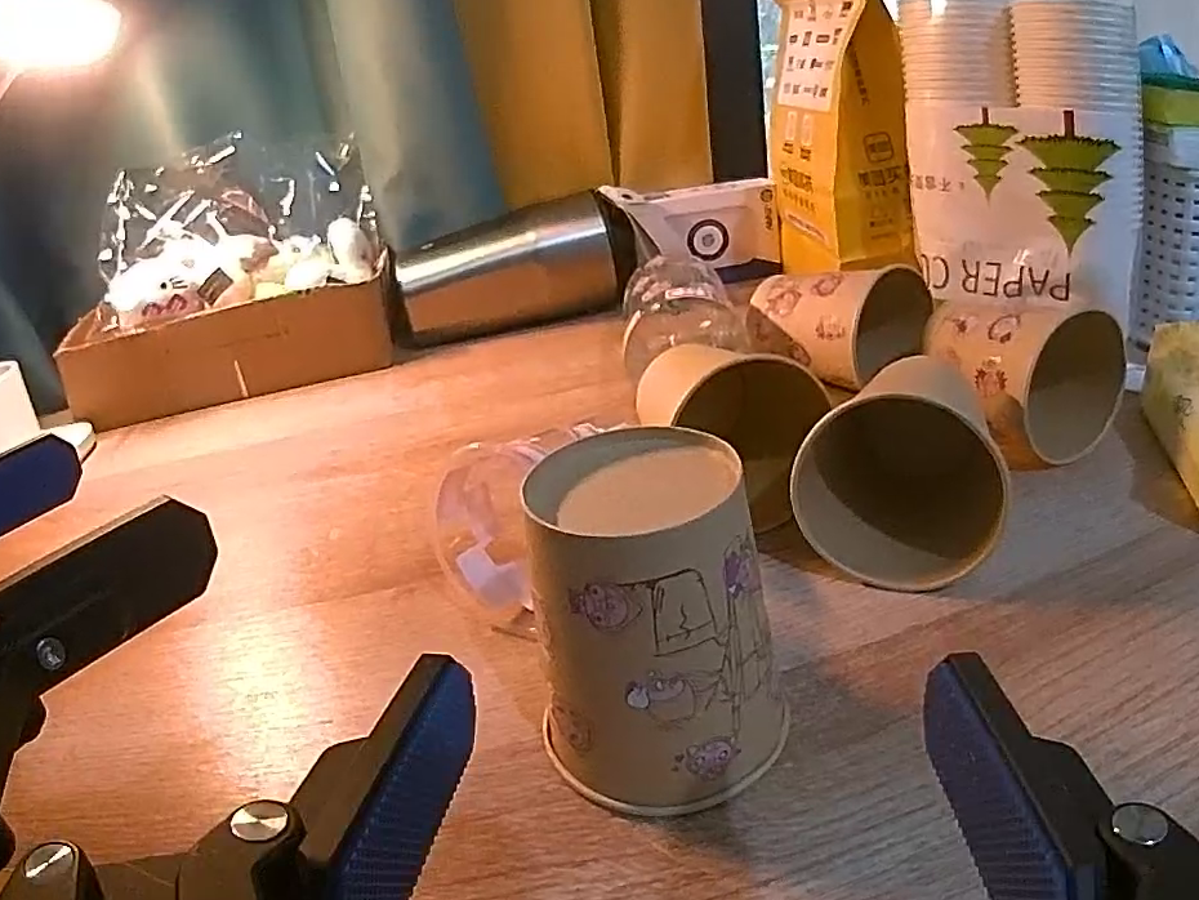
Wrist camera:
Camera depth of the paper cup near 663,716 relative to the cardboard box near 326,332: closer.
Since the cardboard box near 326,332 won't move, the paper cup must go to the left in the image to meet it.
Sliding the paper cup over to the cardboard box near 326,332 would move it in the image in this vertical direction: up.
